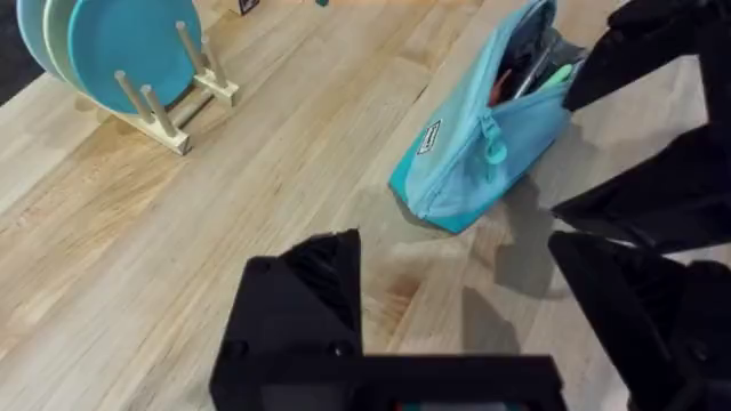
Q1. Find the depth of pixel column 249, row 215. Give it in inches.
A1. 13.8 in

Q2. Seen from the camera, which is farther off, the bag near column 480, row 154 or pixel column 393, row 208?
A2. pixel column 393, row 208

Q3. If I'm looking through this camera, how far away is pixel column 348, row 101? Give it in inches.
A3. 16.1 in

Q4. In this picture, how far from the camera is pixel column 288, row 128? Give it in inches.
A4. 15.4 in

